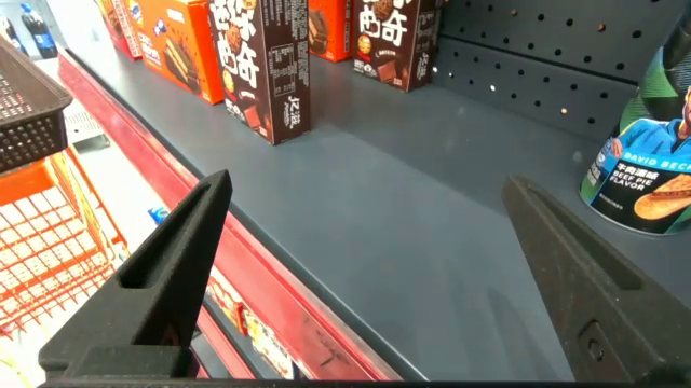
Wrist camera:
The picture puts the point at (557,263) at a depth of 9.4 centimeters.
Measured point to point, the point at (410,230) and the shelf at (432,238) are 1.5 centimeters apart.
The camera is separated from the point at (513,330) by 17.8 centimeters.
The picture puts the shelf at (432,238) at a depth of 22.3 centimeters.
Looking through the camera, the point at (102,334) is about 6.6 centimeters away.
The distance of the point at (102,334) from the point at (557,263) is about 10.7 centimeters.
